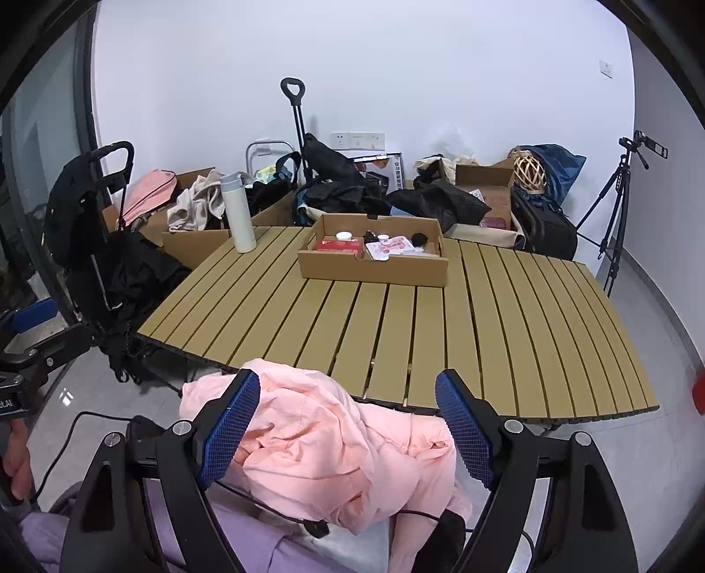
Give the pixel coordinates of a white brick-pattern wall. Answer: not in frame
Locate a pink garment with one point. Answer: column 326, row 446
